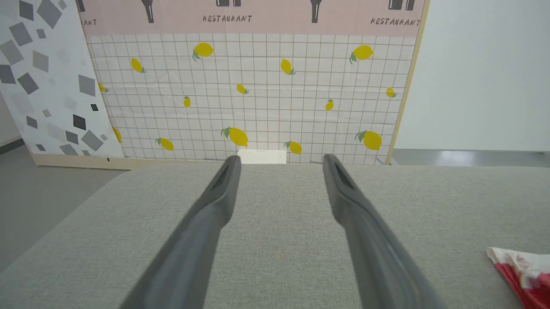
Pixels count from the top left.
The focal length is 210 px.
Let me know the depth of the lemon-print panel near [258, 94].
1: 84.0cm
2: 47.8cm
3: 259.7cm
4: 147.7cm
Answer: 1
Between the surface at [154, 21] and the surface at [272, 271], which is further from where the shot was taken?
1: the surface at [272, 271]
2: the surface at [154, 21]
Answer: 2
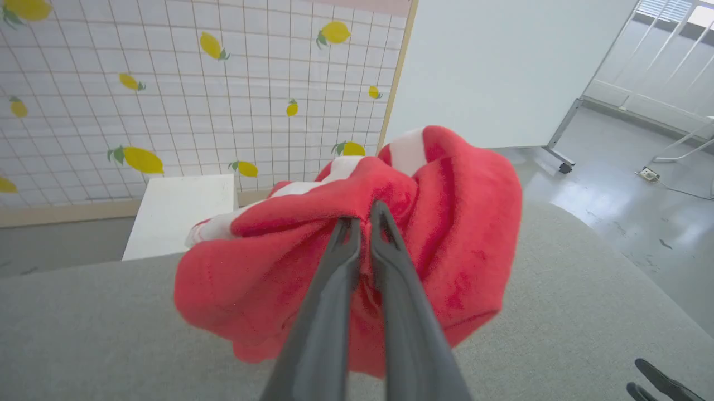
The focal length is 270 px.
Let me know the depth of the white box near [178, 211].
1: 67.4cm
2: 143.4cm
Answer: 1
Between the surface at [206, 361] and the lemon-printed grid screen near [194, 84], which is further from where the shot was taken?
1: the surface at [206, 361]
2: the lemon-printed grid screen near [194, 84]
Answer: 2
